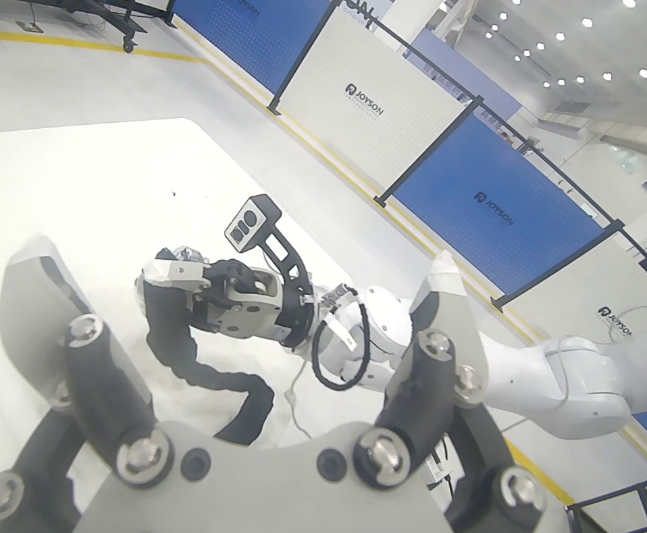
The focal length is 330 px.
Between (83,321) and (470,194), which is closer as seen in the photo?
(83,321)

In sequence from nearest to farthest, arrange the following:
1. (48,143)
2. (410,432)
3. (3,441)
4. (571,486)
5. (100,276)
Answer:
(410,432) → (3,441) → (100,276) → (48,143) → (571,486)

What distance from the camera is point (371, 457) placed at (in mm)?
63

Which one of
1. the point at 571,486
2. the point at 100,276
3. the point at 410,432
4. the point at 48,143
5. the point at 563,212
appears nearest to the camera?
the point at 410,432

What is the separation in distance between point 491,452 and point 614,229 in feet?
11.15

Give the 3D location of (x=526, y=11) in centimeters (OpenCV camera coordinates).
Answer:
(300.5, -372.2, 468.8)

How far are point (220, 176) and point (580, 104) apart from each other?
6.80 m

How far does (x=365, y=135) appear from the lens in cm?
285.5

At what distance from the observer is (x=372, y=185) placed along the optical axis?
3.10 m

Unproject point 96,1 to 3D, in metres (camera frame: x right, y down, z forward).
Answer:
(-1.596, -1.901, 1.853)

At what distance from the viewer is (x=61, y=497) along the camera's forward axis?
2.44 inches

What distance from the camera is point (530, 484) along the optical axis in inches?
2.93

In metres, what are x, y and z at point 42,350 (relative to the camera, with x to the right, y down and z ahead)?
(-0.070, 0.022, 0.071)

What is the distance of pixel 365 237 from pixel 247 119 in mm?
1368

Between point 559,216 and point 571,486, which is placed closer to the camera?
point 571,486

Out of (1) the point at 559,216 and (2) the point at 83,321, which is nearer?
(2) the point at 83,321

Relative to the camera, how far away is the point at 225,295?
255 mm

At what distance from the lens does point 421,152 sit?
279.4cm

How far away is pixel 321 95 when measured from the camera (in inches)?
110.37

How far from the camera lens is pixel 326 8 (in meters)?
2.59

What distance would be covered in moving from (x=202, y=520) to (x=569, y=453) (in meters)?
3.02

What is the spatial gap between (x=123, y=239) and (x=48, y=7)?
110.19 inches

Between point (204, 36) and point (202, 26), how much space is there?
0.307 ft
